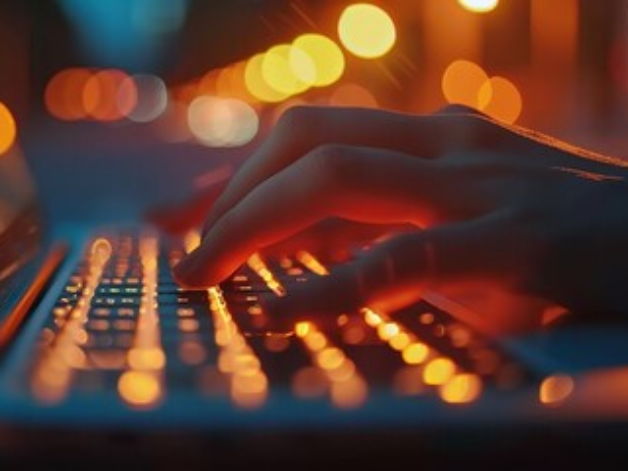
**Question:** how far away is the surface at 607,214 from the camera in this shot
No need to be exact.
**Answer:** 0.63 meters.

**Question:** depth from camera for the laptop keyboard located at 242,338
No need to be exact.
**Answer:** 0.57 meters.

**Question:** So how far away from us is the surface at 395,175 in this picture? No need to be exact.
**Answer:** 0.65 meters.

**Question:** Could you estimate how far the surface at 358,313 is from the camera? No need to be exact.
**Answer:** 0.61 meters.

**Question:** In this picture, how far from the camera is the surface at 560,299? No need to be exact.
**Answer:** 0.62 meters.

